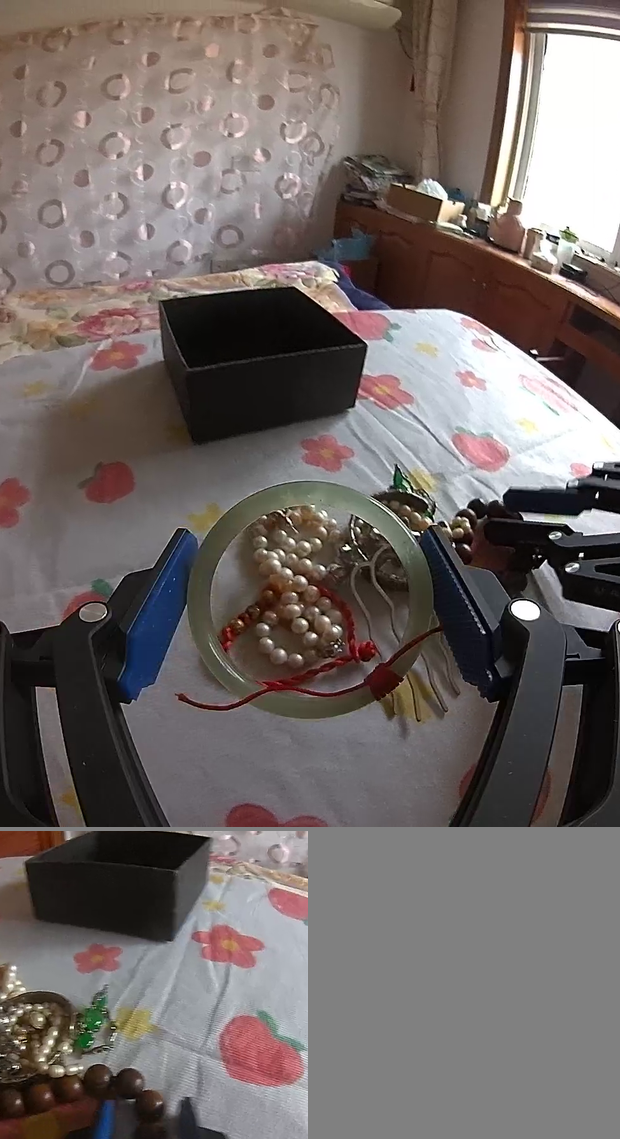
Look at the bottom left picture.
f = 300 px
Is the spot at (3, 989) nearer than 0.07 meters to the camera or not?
nope

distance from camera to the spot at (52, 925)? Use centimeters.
Approximately 24.6 centimeters.

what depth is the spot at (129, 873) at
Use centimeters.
Roughly 19.6 centimeters from the viewpoint.

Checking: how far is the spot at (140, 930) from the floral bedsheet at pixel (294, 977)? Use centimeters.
My estimate is 11.8 centimeters.

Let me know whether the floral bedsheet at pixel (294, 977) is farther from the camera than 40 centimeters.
nope

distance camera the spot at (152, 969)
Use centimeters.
It's about 20.0 centimeters away.

